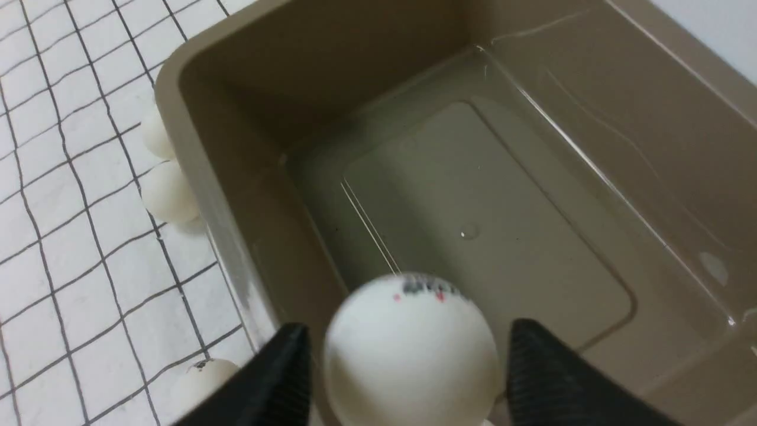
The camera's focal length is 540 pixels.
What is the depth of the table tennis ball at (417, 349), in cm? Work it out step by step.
Actual span: about 3.6 cm
Endpoints: (324, 349), (495, 349)
Apparent span = 495 - 324 = 171 px
Distance = focal length * actual span / apparent span = 540 * 3.6 / 171 = 11.4 cm
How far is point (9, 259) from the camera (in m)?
0.376
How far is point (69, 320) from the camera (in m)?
0.345
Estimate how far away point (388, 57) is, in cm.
34.7
